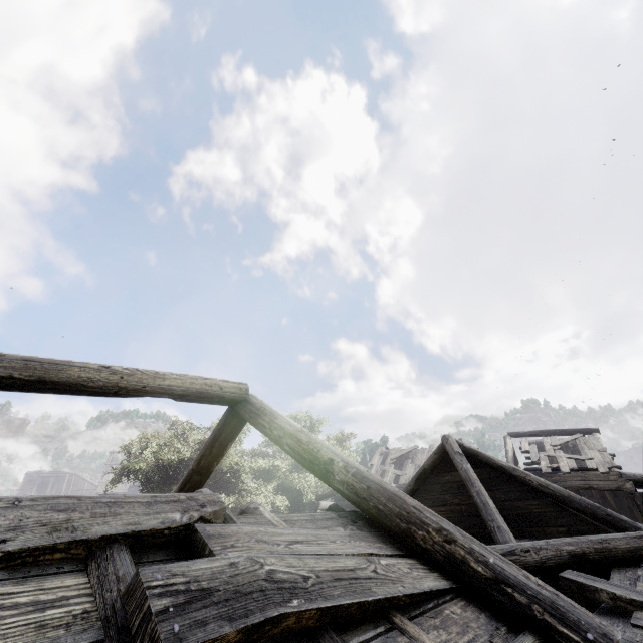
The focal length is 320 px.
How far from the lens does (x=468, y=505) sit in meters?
11.0

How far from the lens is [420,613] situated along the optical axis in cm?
221

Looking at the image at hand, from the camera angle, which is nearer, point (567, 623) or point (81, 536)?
point (81, 536)

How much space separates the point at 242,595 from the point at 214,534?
64 cm

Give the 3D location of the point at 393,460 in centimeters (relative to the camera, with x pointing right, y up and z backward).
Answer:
(538, -1042, -2408)

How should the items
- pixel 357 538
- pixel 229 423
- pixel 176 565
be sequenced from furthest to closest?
pixel 229 423
pixel 357 538
pixel 176 565

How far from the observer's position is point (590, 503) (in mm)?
8938

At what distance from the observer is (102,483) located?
45531mm

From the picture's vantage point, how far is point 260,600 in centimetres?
150

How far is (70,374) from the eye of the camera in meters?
4.15

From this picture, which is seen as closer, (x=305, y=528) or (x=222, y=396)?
(x=305, y=528)

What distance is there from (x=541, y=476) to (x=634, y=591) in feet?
55.2

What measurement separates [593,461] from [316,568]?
21181mm

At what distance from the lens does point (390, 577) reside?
2.29 meters

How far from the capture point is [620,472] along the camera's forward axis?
50.4ft

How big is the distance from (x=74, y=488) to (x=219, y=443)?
7479cm

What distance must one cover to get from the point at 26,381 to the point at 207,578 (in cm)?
384

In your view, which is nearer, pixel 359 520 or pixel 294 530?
pixel 294 530

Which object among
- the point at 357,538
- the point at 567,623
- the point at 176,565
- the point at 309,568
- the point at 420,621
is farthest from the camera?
the point at 357,538

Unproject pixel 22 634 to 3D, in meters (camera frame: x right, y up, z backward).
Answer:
(-1.15, -1.20, -1.23)

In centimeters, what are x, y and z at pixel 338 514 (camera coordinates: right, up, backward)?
(18, -212, -353)

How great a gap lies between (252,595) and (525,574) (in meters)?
2.42

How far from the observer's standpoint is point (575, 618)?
230 cm
